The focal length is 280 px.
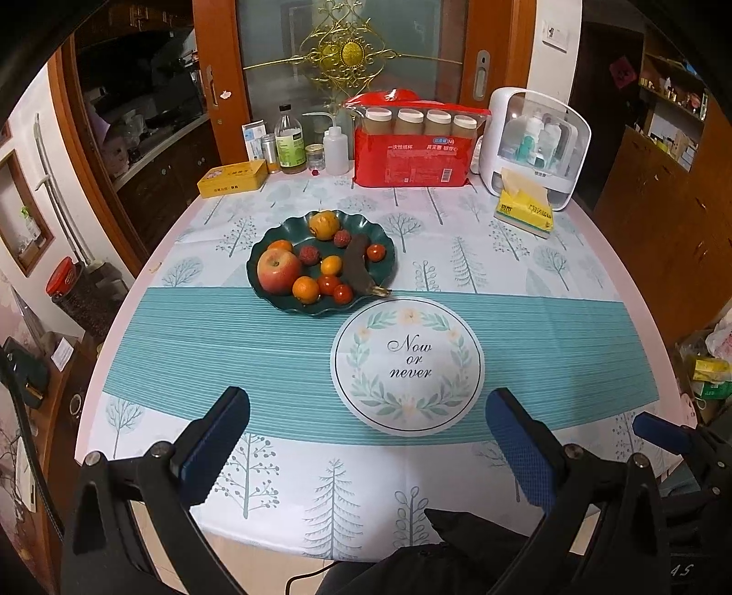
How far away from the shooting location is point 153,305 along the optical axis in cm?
41.7

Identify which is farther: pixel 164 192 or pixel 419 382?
pixel 164 192

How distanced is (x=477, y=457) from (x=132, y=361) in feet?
1.74

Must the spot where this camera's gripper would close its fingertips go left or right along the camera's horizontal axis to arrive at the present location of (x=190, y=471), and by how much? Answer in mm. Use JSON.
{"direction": "left", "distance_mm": 52}

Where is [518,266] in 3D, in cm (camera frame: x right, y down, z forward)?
(29.1, -8.3, 47.0)

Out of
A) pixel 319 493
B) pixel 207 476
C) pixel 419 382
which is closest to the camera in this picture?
pixel 207 476

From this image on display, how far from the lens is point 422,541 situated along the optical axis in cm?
22.2

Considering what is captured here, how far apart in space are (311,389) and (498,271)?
37.0 centimetres

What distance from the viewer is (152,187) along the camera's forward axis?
111.2 centimetres

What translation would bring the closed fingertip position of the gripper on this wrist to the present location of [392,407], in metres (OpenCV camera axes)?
(0.034, 0.081, 0.191)

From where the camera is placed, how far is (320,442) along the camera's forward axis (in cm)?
29.5

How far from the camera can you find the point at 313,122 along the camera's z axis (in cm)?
64.8

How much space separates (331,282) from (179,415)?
29.2cm

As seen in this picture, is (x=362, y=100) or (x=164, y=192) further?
(x=164, y=192)

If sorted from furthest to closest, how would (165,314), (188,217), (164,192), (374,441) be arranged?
(164,192), (188,217), (165,314), (374,441)

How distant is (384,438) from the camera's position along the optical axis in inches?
11.75

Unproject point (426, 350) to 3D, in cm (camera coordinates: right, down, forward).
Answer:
(8.3, 5.3, 36.8)

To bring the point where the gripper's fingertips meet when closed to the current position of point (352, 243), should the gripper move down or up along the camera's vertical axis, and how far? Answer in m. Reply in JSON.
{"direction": "up", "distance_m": 0.144}

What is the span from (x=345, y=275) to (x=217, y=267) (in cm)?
25.5

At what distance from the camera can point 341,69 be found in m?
0.54

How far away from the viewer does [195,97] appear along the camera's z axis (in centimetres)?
140.5

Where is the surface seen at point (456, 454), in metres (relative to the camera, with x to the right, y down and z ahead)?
(0.107, 0.167, 0.284)

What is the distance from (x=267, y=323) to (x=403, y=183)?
458 millimetres

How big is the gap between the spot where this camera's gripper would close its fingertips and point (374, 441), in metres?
0.20

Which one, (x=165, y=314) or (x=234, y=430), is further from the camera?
(x=165, y=314)

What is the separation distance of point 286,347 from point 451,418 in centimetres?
23.4

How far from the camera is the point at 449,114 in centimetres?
48.9
